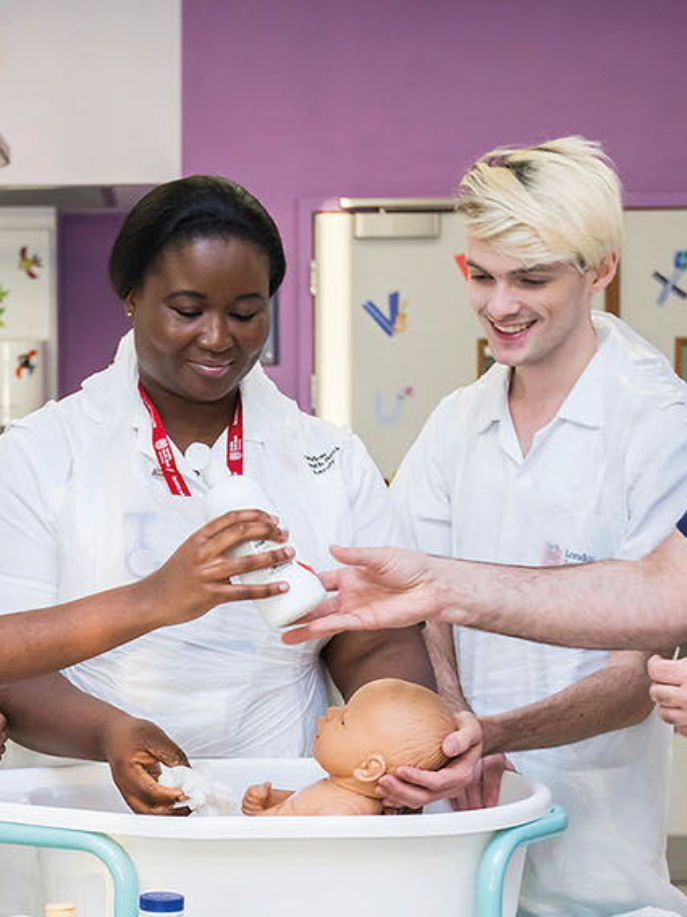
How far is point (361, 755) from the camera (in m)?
1.535
